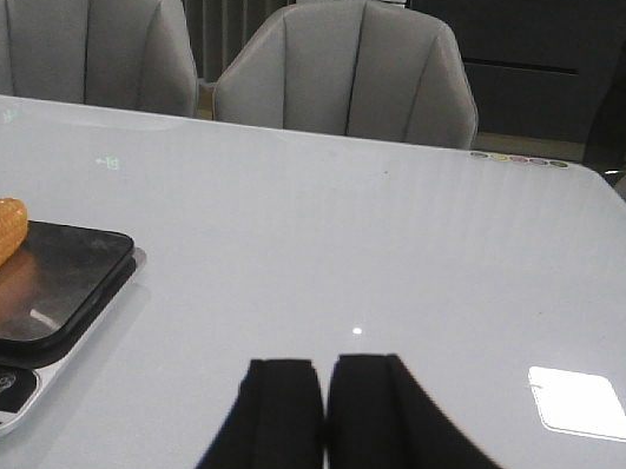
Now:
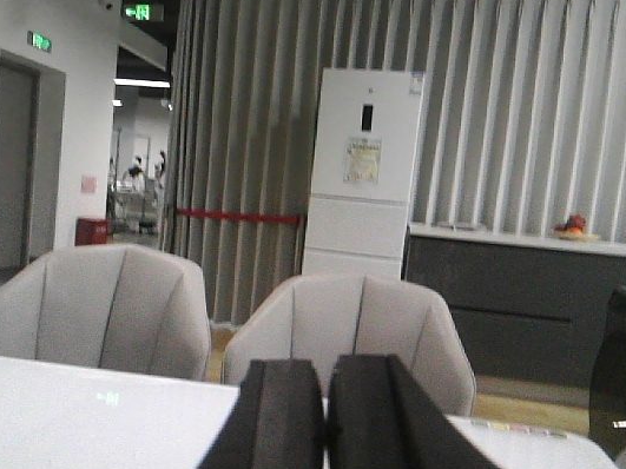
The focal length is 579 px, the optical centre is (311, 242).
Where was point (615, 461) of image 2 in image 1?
[613, 185]
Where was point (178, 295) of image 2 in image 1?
[157, 26]
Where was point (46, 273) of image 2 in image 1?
[7, 3]
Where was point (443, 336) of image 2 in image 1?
[448, 70]
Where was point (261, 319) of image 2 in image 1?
[251, 55]
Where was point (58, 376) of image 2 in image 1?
[37, 109]
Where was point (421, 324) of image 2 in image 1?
[425, 58]
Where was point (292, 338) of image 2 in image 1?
[286, 77]
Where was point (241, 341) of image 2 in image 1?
[231, 78]
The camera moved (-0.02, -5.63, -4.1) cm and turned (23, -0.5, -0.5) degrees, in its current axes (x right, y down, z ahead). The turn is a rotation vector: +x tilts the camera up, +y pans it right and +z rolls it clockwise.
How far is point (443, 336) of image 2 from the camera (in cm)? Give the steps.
Same point in image 1: (448, 70)
Lens distortion: small
Without the rotation = (448, 70) rotated by (-23, 0.5, 0.5) degrees = (449, 309)
Parallax in y = 309 - 336 = -27 px
Pixels from centre = 309 - 242 = 67 px
Depth = (focal length * move down - pixels from centre * move ahead) / parallax = (579 * (-5.63) - 67 * (-4.1)) / (-27) = (-3259.77 - (-274.7)) / (-27) = -2985.07 / (-27) = 110.6 cm
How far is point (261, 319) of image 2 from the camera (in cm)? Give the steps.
Same point in image 1: (251, 55)
Lens distortion: small
Without the rotation = (251, 55) rotated by (-23, 0.5, 0.5) degrees = (259, 293)
Parallax in y = 293 - 319 = -26 px
Pixels from centre = 293 - 242 = 51 px
Depth = (focal length * move down - pixels from centre * move ahead) / parallax = (579 * (-5.63) - 51 * (-4.1)) / (-26) = (-3259.77 - (-209.1)) / (-26) = -3050.67 / (-26) = 117.3 cm
